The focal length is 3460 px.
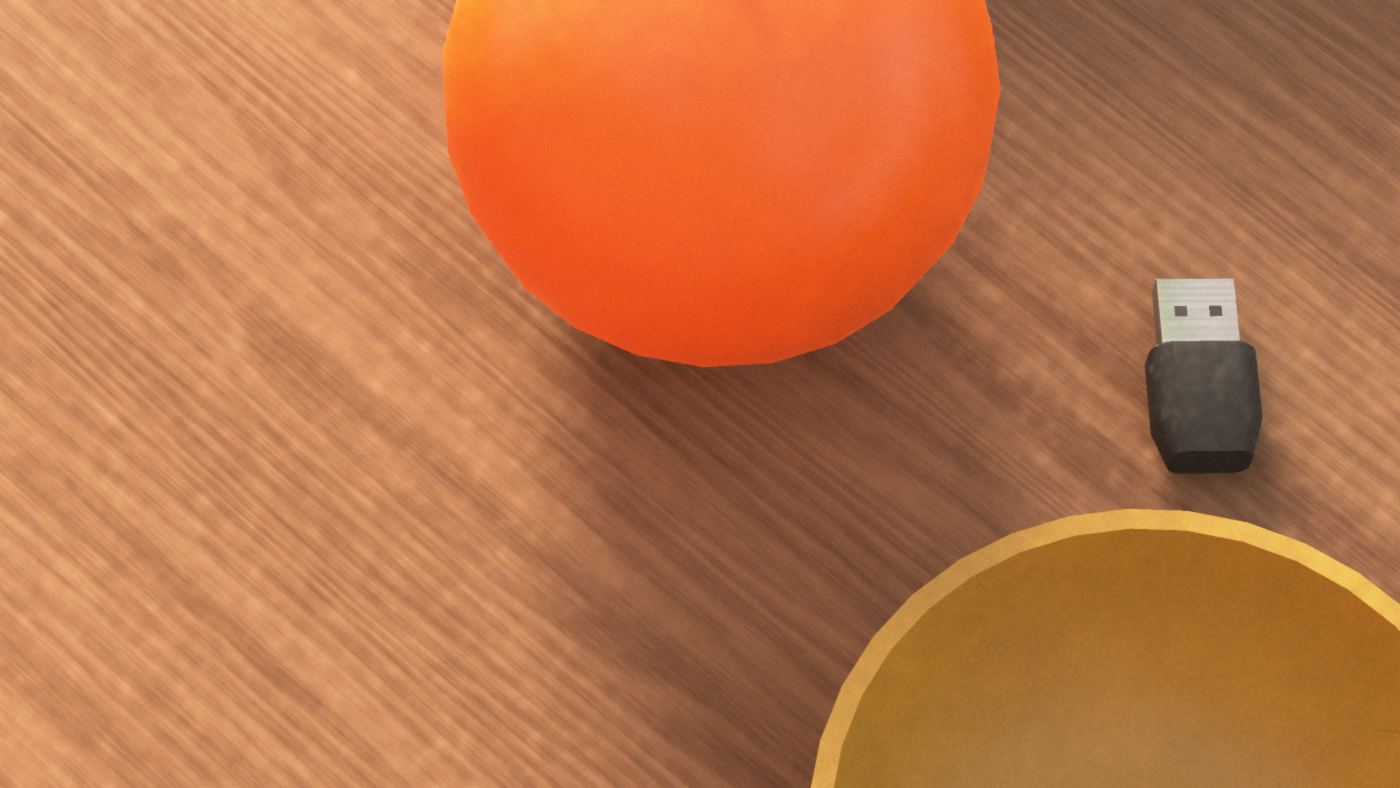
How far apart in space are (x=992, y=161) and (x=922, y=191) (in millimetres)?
65

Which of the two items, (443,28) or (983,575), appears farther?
(443,28)

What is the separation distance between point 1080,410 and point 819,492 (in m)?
0.042

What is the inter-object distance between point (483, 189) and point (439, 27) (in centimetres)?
7.0

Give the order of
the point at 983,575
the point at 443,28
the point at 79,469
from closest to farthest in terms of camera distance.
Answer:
the point at 983,575 → the point at 79,469 → the point at 443,28

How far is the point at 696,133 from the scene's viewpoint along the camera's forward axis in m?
0.464

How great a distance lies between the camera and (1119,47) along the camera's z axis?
55.1cm

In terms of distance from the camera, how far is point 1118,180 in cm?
54.0

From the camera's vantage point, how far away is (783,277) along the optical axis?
1.557 ft

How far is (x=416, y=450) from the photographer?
1.694 ft

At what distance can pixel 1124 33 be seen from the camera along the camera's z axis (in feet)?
1.812

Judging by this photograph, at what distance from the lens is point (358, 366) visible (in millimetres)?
522

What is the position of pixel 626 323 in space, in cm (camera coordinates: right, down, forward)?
(-1.0, -1.0, 48.6)

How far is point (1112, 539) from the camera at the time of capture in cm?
48.2

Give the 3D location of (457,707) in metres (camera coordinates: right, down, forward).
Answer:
(-0.035, 0.045, 0.499)

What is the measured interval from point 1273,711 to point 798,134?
10.9 cm

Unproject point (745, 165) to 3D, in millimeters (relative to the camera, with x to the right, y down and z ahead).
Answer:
(6, -31, 465)

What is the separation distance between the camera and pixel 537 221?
479mm

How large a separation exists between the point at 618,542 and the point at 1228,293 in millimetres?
100

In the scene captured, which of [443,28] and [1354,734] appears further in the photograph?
[443,28]

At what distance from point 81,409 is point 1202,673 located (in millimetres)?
170

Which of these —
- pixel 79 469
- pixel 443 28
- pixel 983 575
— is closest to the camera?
pixel 983 575
